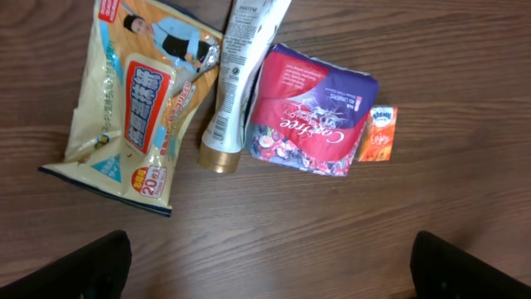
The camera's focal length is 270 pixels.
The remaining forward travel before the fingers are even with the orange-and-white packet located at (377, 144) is 24.7 centimetres.
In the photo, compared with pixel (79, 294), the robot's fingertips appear higher.
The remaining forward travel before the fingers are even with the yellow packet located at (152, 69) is 19.3 centimetres.
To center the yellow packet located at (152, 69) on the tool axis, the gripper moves 10.9 centimetres left and 2.9 centimetres up.
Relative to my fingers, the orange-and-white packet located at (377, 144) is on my right.
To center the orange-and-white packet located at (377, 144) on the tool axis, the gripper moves 14.4 centimetres right and 7.5 centimetres down.
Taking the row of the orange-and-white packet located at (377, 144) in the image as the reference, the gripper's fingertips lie below it.
